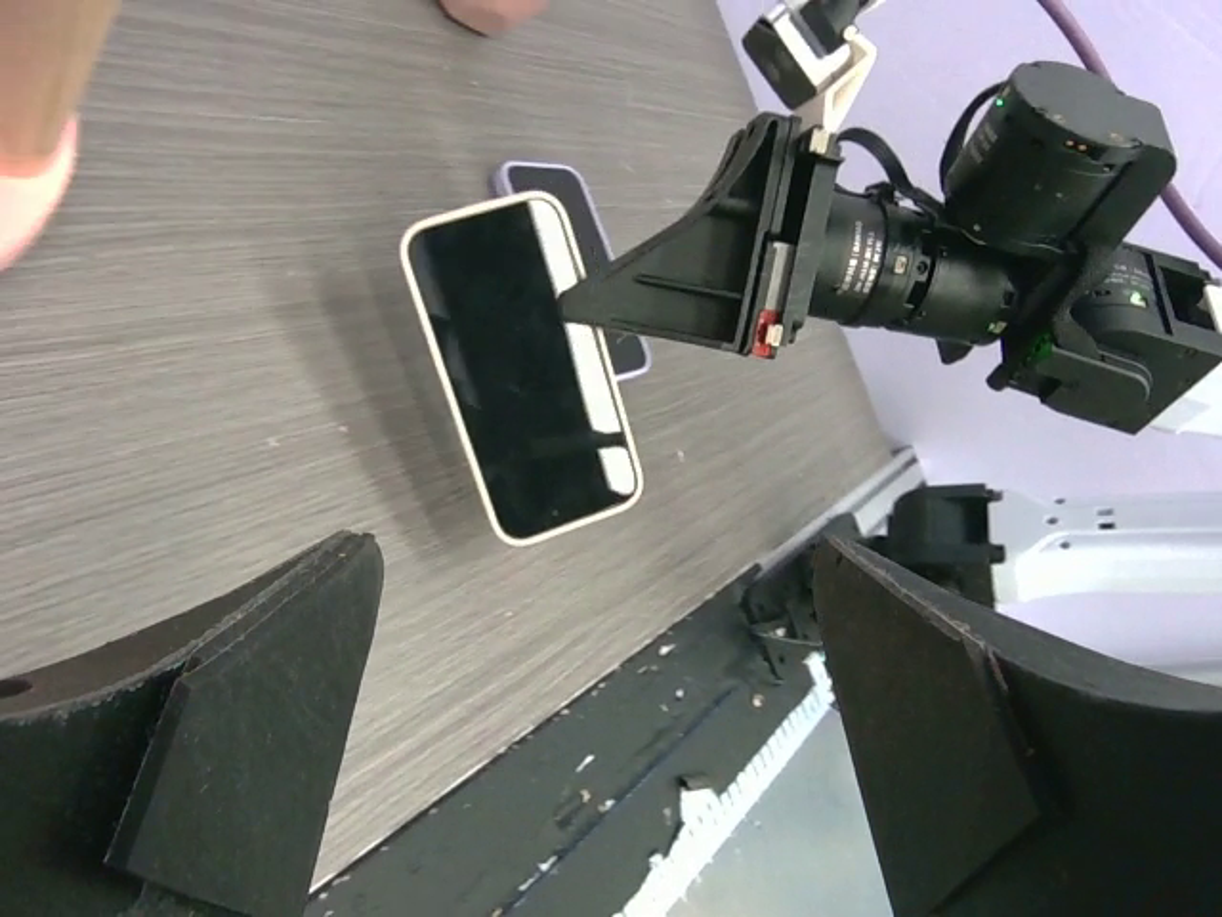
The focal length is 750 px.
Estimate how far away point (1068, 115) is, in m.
0.267
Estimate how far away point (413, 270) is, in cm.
32.8
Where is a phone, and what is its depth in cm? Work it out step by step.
Position in the image: (527, 377)
Opposite edges: (473, 207), (579, 526)
Size in the image = √((579 - 473)² + (526 - 207)²) = 336 px
Physical size ≈ 15.3 cm
Depth = focal length · physical size / size in the image = 750 · 15.3 / 336 = 34.2 cm
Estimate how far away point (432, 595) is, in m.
0.359
